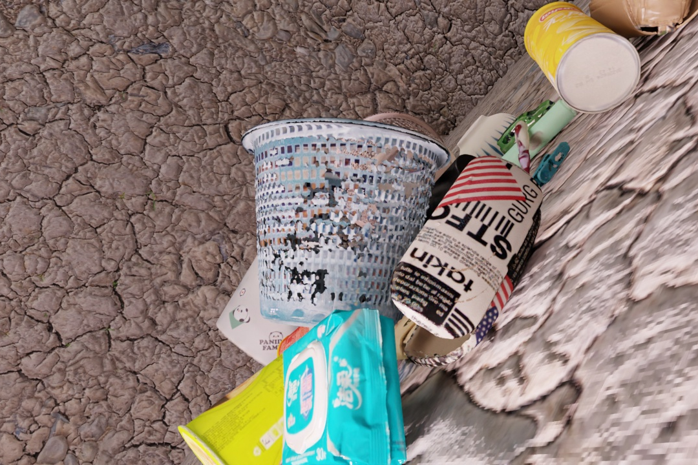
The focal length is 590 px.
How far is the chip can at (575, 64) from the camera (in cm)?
59.6
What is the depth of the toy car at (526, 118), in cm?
76.9
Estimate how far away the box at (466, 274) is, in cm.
41.6
